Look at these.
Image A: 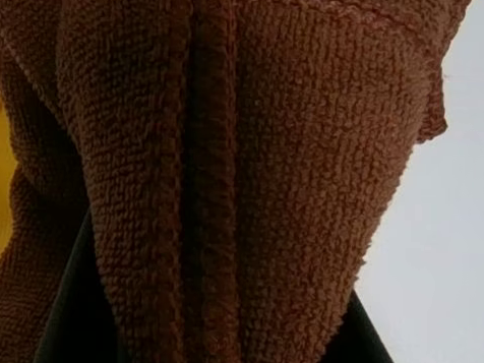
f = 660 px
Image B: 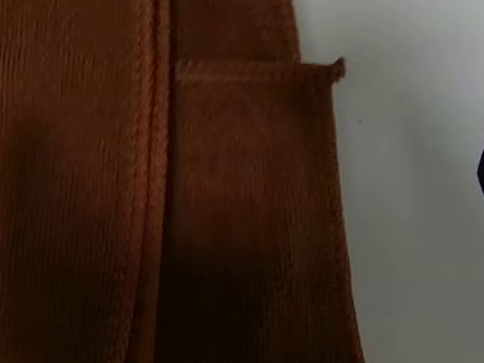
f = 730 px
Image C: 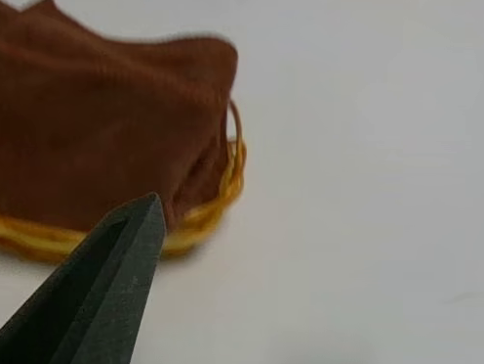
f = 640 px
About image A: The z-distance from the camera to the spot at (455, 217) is 32.9 centimeters.
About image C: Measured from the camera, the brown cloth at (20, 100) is 25.8 centimeters away.
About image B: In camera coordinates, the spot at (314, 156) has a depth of 18.5 centimeters.
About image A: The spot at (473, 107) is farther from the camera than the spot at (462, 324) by 5.1 centimeters.
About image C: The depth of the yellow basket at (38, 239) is 26.9 centimeters.
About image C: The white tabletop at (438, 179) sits 34.2 centimeters from the camera.
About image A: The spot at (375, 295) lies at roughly 29.0 centimeters from the camera.
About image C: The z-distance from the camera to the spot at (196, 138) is 23.4 centimeters.
